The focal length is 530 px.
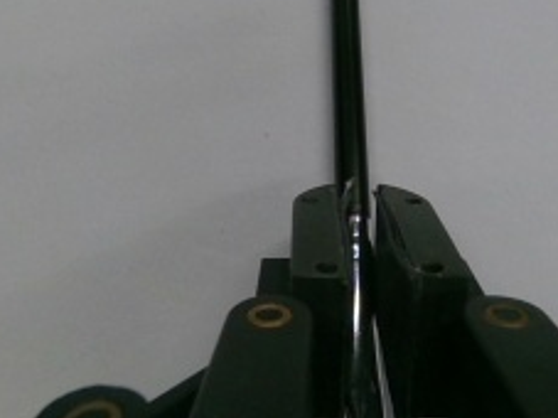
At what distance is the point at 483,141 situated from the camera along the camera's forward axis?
0.402ft

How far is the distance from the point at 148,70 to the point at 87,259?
49 mm

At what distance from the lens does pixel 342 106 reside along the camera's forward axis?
0.125m

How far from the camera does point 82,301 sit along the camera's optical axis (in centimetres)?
10.8

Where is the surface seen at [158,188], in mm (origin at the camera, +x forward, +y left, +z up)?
(118, 26, 5)

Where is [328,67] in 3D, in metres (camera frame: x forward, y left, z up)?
(0.131, -0.012, 0.035)

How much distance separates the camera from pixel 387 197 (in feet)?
0.308

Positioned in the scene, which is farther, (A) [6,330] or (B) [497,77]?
(B) [497,77]

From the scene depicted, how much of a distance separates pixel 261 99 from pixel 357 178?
0.033m

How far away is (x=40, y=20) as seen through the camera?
0.446 ft

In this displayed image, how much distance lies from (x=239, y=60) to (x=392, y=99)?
0.039 meters

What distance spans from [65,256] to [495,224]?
9.2 centimetres

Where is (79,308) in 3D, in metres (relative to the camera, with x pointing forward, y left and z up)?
(0.108, 0.039, -0.020)

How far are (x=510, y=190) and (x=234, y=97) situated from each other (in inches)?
2.64

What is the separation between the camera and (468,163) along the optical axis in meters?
0.120

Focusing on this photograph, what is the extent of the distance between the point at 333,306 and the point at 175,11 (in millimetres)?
99

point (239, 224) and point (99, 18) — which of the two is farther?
point (99, 18)

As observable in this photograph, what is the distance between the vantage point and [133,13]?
13.7cm

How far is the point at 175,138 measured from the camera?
123mm

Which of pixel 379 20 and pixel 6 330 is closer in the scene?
pixel 6 330

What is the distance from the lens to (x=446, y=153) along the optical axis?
4.78 inches
